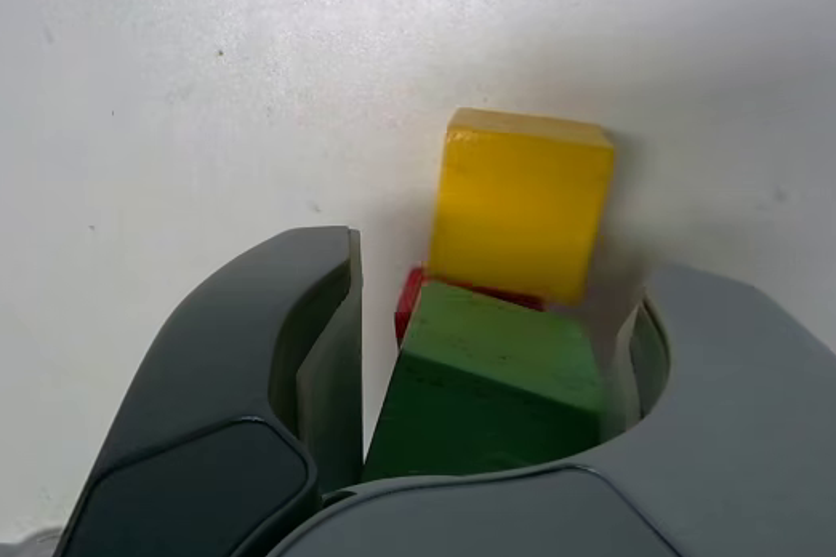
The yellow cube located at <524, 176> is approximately 1.5 in in width.
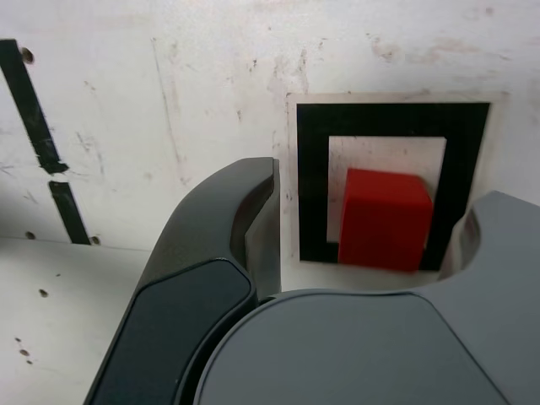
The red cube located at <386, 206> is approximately 1.6 in in width.
